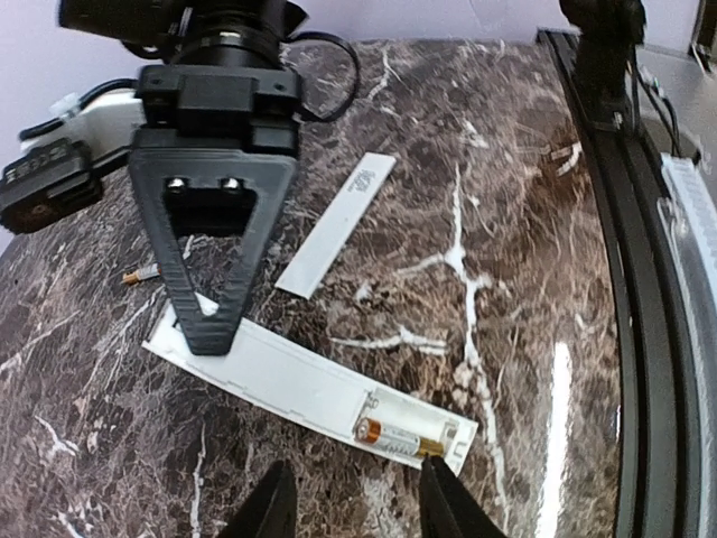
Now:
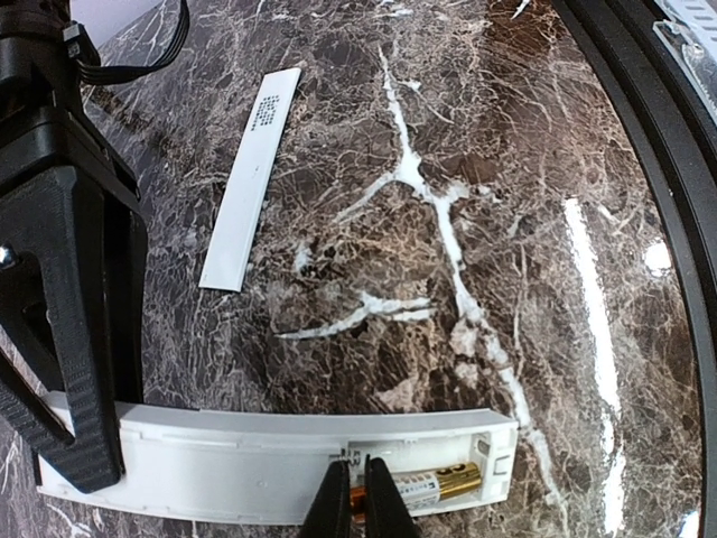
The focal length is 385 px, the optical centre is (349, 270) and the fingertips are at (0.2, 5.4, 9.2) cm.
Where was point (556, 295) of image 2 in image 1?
[532, 363]
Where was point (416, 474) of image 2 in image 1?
[407, 431]
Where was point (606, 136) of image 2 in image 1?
[595, 273]
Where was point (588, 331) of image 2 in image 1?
[548, 392]
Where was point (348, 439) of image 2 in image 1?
[377, 386]
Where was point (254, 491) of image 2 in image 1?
[309, 396]
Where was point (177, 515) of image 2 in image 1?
[247, 396]
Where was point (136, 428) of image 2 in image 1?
[251, 326]
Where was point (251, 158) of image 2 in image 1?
[343, 211]
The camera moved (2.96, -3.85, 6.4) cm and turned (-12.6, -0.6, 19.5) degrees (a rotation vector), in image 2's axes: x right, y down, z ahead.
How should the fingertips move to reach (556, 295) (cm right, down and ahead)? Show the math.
Same point in image 1: (532, 363)
Lens distortion: large, but it has little effect on this depth
Corrected for the turn = (532, 363) rotated by (12.6, 0.6, -19.5) degrees = (541, 212)
Disparity in y = 212 − 295 = -83 px
Pixels from centre = 212 − 270 = -58 px
Depth = (focal length × move down − pixels from centre × move ahead) ÷ disparity = (385 × (-3.85) − (-58) × 6.4) ÷ (-83) = (-1482.25 − (-371.2)) ÷ (-83) = -1111.05 ÷ (-83) = 13.4 cm
Right of the camera ≈ 8.0 cm
Down from the camera ≈ 1.0 cm
Offset = (right, down, depth) − fingertips = (8.0, 1.0, 13.4) − (0.2, 5.4, 9.2) = (7.8, -4.4, 4.2) cm
Between the fingers? no
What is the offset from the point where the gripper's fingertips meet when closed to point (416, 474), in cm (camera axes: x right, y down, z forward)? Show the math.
Same point in image 1: (407, 431)
Lens distortion: large, but it has little effect on this depth
Corrected for the turn = (407, 431) rotated by (12.6, 0.6, -19.5) degrees = (442, 313)
Disparity in y = 313 − 474 = -161 px
Pixels from centre = 313 − 270 = 43 px
Depth = (focal length × move down − pixels from centre × move ahead) ÷ disparity = (385 × (-3.85) − 43 × 6.4) ÷ (-161) = (-1482.25 − 275.2) ÷ (-161) = -1757.45 ÷ (-161) = 10.9 cm
Right of the camera ≈ 2.1 cm
Down from the camera ≈ 6.5 cm
Offset = (right, down, depth) − fingertips = (2.1, 6.5, 10.9) − (0.2, 5.4, 9.2) = (1.9, 1.1, 1.7) cm
Between the fingers? maybe
